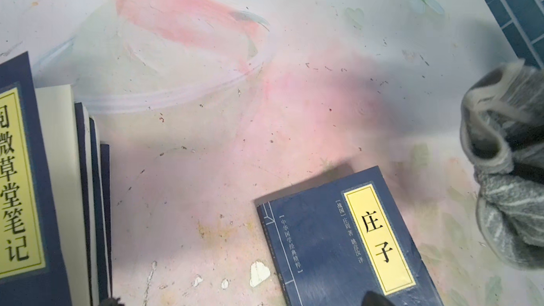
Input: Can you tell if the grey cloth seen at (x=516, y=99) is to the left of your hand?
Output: No
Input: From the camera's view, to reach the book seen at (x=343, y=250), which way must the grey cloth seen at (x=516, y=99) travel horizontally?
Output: Left
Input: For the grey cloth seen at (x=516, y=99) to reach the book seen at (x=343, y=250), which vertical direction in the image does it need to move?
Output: Down
